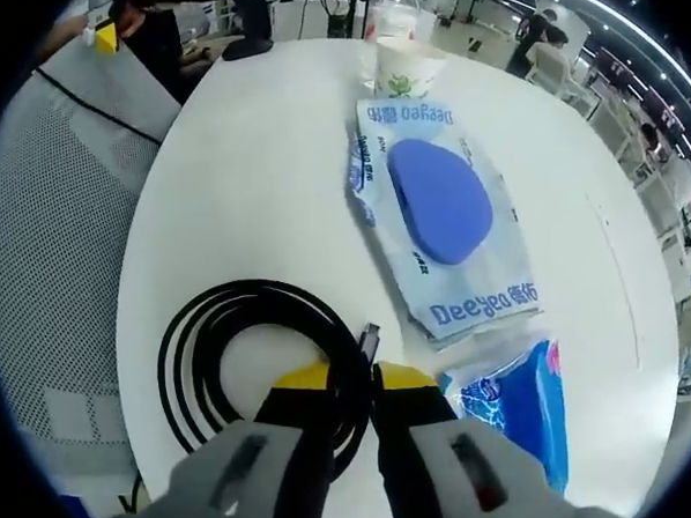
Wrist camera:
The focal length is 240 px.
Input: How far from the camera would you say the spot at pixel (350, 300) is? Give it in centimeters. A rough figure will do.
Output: 14cm
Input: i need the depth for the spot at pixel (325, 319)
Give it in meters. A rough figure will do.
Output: 0.13m
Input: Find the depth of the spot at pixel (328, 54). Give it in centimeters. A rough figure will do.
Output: 31cm
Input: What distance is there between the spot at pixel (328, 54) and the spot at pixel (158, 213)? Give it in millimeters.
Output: 369mm
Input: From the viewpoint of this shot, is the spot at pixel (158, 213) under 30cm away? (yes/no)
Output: Yes
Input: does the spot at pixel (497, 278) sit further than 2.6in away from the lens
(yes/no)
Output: Yes
